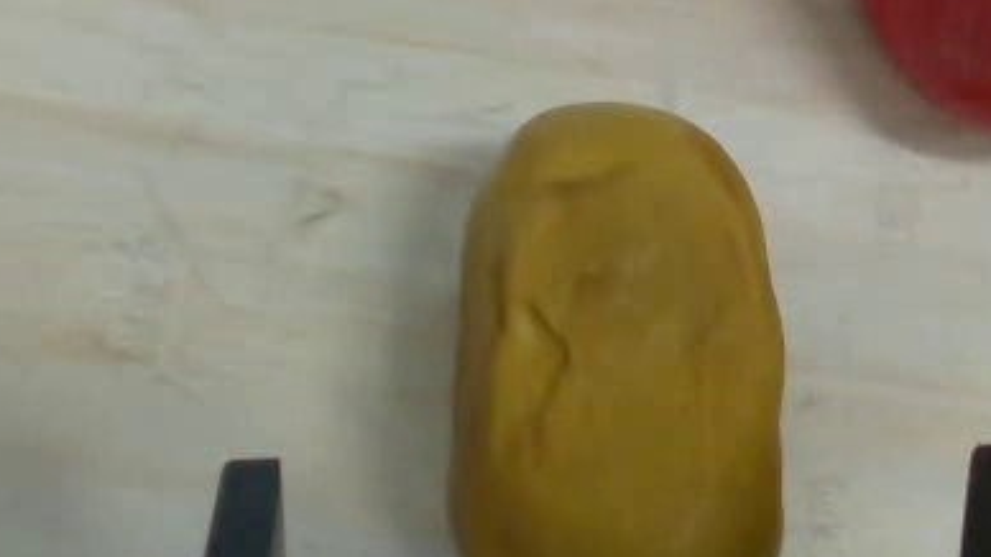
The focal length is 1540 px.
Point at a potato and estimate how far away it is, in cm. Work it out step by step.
Pixel: (616, 376)
Edge pixels: (457, 384), (783, 389)
Apparent size = sqrt((783 - 457)**2 + (389 - 384)**2) = 326 px
True size ~ 5.2 cm
Depth = focal length * true size / apparent size = 1540 * 5.2 / 326 = 24.6 cm
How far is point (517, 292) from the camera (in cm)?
24.4
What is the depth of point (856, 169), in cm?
30.3
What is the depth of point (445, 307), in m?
0.292
